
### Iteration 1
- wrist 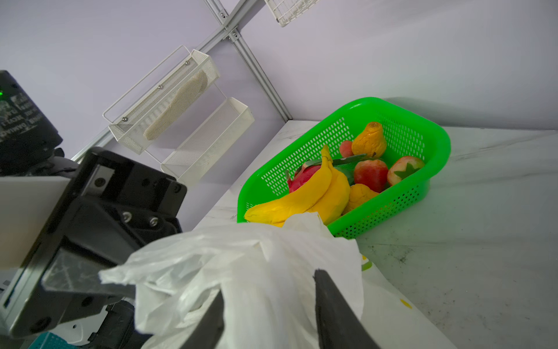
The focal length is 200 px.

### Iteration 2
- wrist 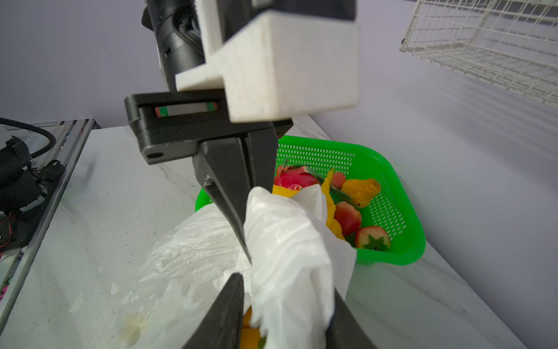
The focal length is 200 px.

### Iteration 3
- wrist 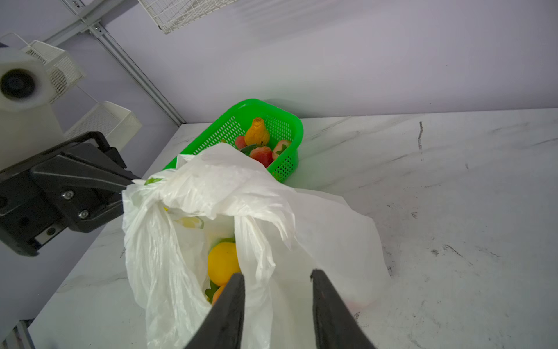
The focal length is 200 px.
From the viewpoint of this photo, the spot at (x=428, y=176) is 0.338 m away.
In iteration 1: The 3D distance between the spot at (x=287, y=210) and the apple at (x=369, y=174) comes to 0.166 m.
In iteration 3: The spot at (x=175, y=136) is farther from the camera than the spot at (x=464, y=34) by 0.482 m.
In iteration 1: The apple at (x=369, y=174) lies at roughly 0.354 m from the camera.
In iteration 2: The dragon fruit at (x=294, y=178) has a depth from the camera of 0.382 m.
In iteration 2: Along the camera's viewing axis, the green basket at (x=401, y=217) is 0.352 m out.
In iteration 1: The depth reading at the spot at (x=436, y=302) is 0.239 m.
